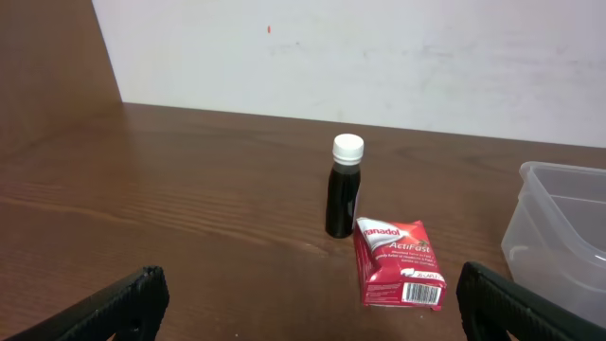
(1) Estimate how far from the lens the white cap located at <347, 147> is. Report lengths in cm. Number only.
Solution: 29.7
(2) Horizontal alignment with the white cap located at <347, 147> requires moving which way, left or right?
Solution: right
